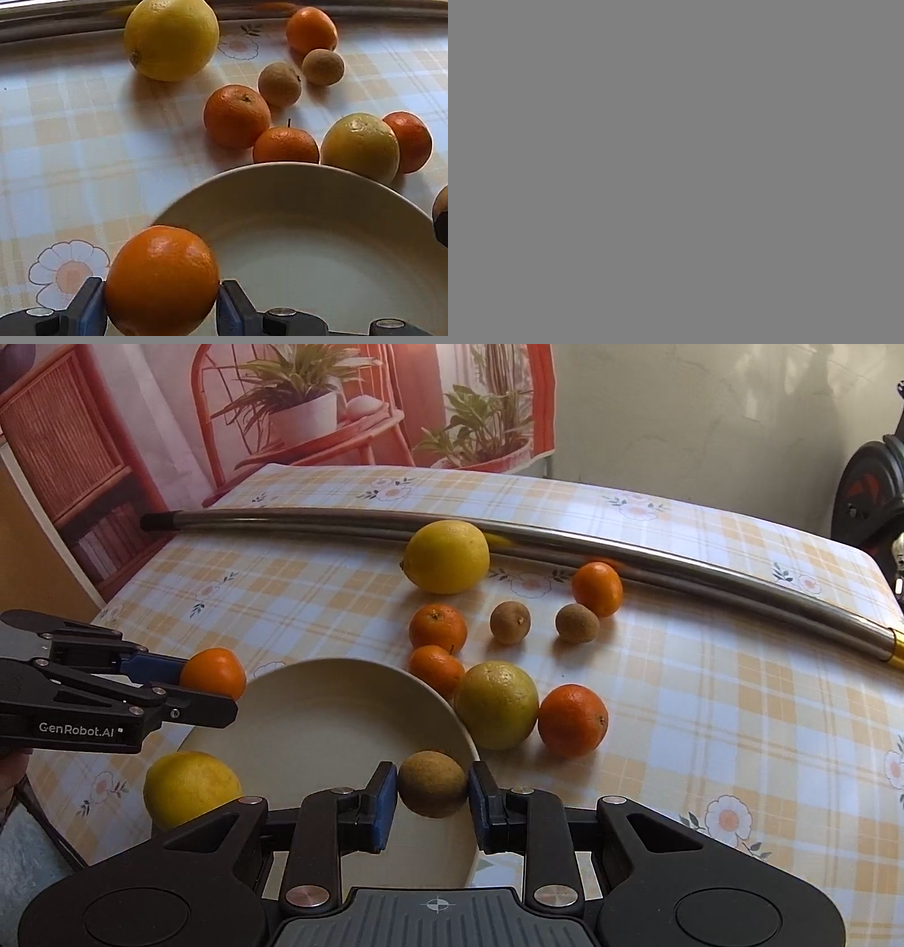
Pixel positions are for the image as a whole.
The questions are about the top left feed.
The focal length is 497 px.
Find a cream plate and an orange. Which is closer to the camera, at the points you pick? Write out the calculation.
Cream plate: pixel (334, 256), depth: about 24.5 cm
Orange: pixel (162, 282), depth: about 13.6 cm
Comparison: 13.6 < 24.5
Closer: orange
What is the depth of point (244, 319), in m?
0.11
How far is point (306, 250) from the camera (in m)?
0.24
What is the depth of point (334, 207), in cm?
25.0
